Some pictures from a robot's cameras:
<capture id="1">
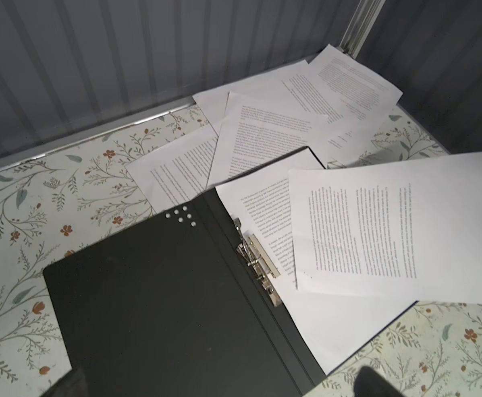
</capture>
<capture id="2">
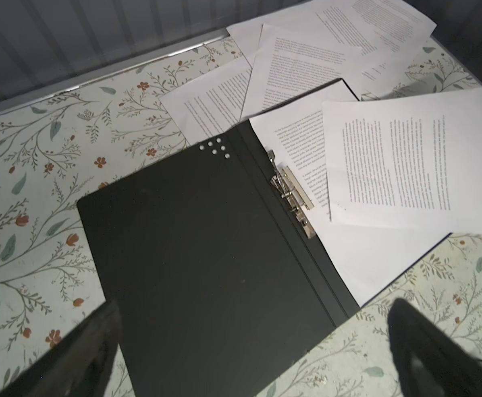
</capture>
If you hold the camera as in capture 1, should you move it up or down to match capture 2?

down

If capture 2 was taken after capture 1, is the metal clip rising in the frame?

yes

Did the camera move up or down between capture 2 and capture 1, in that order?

up

